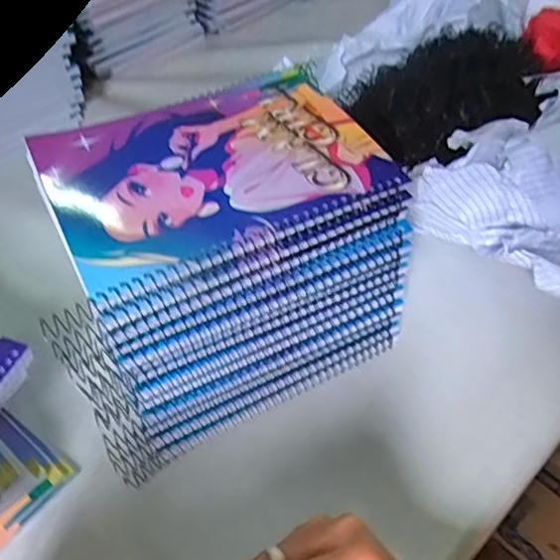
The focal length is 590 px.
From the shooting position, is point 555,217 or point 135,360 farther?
point 555,217

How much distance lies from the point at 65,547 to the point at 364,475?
0.190 metres

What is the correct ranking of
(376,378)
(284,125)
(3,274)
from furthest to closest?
(3,274), (376,378), (284,125)

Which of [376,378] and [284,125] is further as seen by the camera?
[376,378]

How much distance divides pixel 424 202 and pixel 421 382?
0.470 feet

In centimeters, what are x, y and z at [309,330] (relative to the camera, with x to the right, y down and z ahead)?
(2.0, 3.3, 39.1)

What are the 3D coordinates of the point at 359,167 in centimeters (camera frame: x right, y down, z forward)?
(4.9, -6.9, 35.6)

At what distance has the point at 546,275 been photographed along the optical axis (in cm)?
44.0

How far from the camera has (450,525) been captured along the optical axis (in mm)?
358

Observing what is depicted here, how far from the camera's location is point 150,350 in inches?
12.87

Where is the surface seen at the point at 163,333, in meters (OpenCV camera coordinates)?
(-0.065, 0.029, 0.324)

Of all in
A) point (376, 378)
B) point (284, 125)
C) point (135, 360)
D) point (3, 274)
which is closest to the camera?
point (135, 360)

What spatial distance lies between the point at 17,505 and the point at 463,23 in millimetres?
577

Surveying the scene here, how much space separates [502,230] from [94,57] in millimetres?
484

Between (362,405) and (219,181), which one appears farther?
(362,405)

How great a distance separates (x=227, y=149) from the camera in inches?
14.58

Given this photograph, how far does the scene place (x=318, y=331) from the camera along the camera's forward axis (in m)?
0.396

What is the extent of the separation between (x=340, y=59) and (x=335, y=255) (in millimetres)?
309

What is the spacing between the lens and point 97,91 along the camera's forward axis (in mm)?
682

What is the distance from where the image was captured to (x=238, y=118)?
0.390 m

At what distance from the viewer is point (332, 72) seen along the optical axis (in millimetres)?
589

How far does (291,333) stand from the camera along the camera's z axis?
1.259ft

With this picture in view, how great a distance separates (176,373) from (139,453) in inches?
2.62
